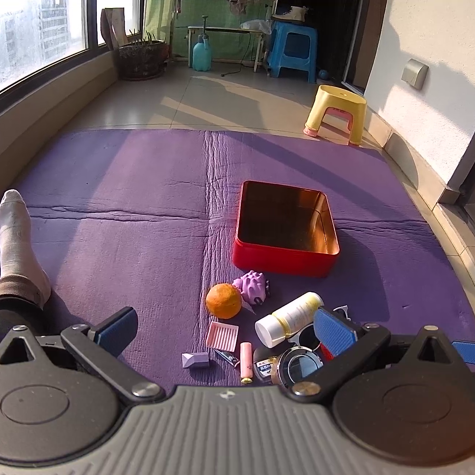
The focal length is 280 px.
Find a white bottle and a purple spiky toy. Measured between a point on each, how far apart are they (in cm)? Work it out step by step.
White bottle: pixel (288, 318), depth ≈ 38.5 cm
Purple spiky toy: pixel (252, 289), depth ≈ 42.2 cm
Gap across the image ≈ 6.3 cm
Depth gap = 42.2 - 38.5 = 3.7 cm
Total distance = √(gap across the image² + depth gap²) = √(6.3² + 3.7²) = 7.3 cm
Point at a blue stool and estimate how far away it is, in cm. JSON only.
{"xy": [293, 49], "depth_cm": 151.1}
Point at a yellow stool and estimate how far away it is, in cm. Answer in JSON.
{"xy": [337, 111], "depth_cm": 87.5}
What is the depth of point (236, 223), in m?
0.579
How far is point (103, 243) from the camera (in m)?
0.511
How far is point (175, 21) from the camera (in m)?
1.603
